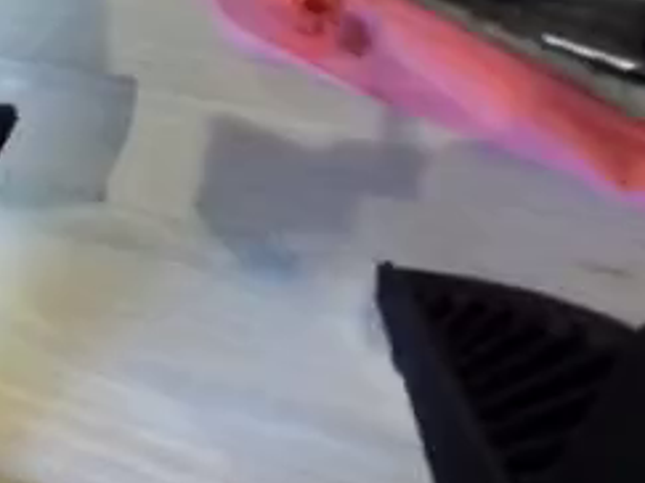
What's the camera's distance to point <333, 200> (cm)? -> 34.8
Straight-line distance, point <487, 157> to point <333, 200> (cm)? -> 5.4
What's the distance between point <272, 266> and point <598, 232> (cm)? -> 11.0
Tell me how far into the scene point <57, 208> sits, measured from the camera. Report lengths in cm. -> 37.6
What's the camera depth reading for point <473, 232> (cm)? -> 33.9
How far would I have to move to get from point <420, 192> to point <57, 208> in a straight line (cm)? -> 14.2
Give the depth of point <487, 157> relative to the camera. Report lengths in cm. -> 33.2
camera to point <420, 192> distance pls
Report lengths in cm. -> 34.0
